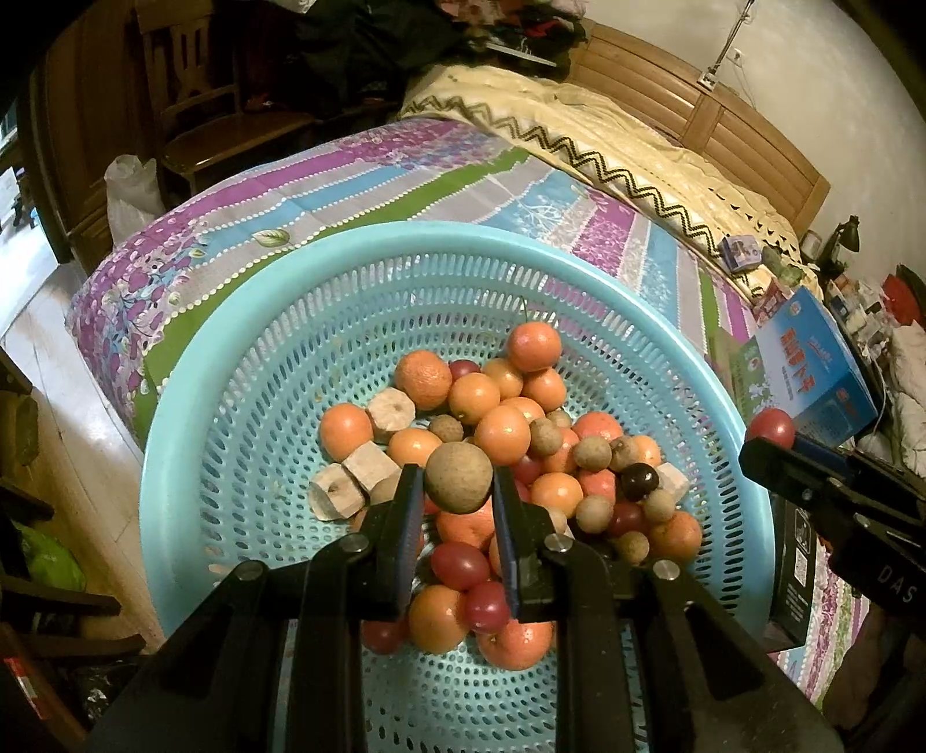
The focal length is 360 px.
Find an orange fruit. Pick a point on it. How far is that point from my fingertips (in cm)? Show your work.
Where the fingertips would meet: at (461, 479), depth ~ 13.1 cm
Orange fruit: at (422, 375), depth ~ 24.3 cm
Forward = object depth - fingertip depth = 24.3 - 13.1 = 11.2 cm
Right of the fingertips ~ -2.7 cm
Down from the fingertips ~ -4.3 cm
Straight-line distance = sqrt(forward**2 + right**2 + down**2) = sqrt(11.2**2 + (-2.7)**2 + (-4.3)**2) = 12.3 cm
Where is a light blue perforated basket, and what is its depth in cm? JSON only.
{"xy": [316, 333], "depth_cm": 19.6}
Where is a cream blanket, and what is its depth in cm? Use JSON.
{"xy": [570, 126], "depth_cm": 66.0}
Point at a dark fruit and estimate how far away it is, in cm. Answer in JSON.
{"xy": [638, 479], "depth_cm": 21.6}
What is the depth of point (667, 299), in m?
0.472
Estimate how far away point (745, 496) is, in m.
0.182
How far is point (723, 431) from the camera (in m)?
0.214
